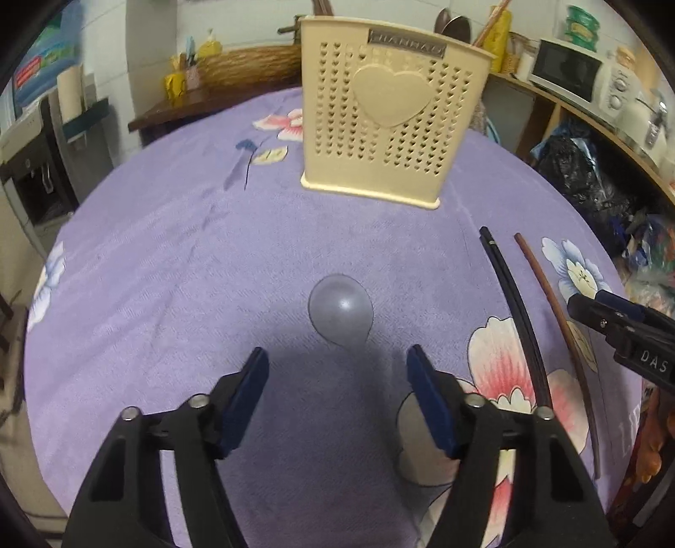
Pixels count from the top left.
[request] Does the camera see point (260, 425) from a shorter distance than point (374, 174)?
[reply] Yes.
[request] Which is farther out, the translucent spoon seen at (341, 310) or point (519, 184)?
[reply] Point (519, 184).
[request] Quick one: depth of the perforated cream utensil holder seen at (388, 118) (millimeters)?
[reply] 161 mm.
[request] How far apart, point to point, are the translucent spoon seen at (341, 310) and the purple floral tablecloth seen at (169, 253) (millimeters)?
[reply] 135 mm.
